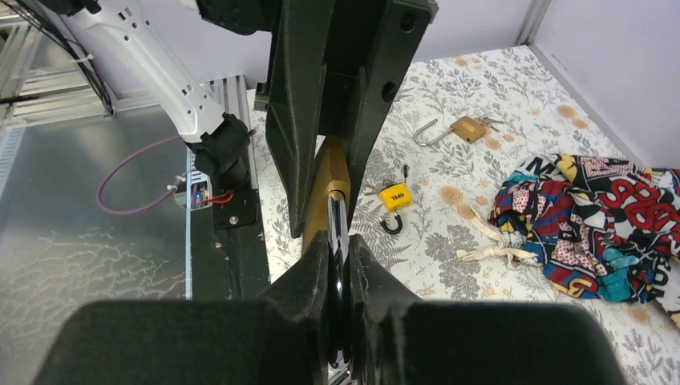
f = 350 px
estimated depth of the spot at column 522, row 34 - 34.8 in
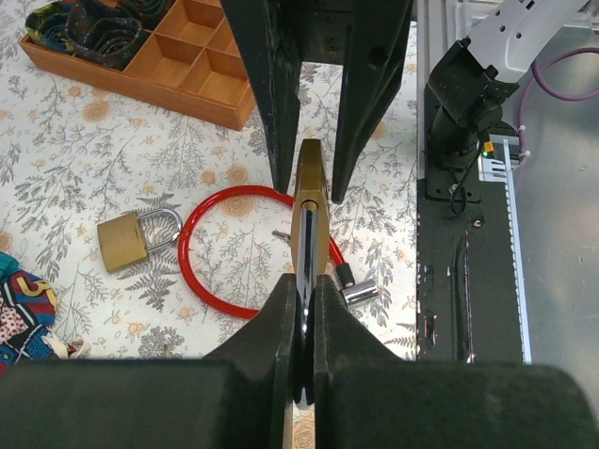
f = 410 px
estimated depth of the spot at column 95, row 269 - 19.6 in
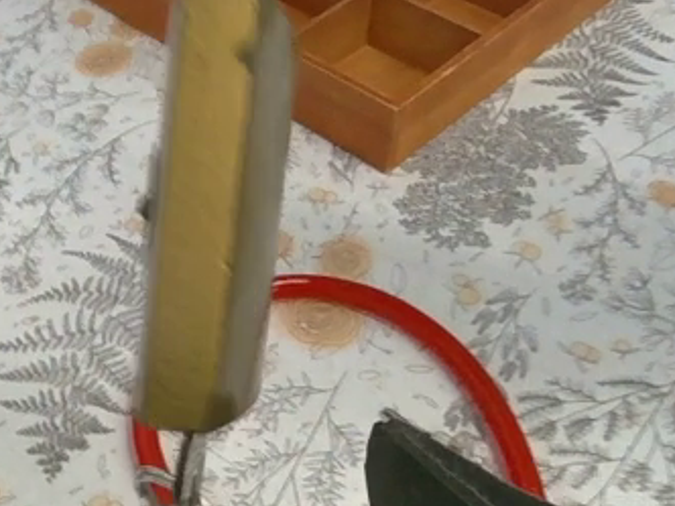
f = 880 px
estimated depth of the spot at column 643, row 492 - 16.3 in
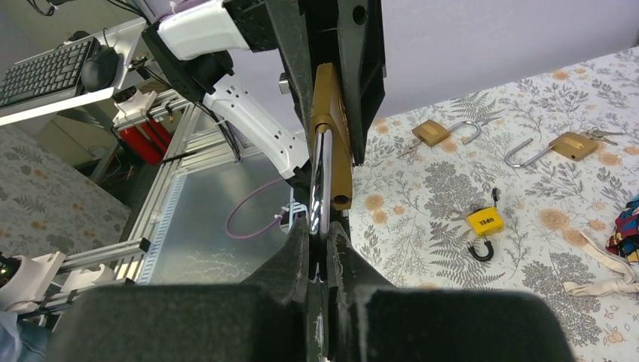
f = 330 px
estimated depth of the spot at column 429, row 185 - 25.3 in
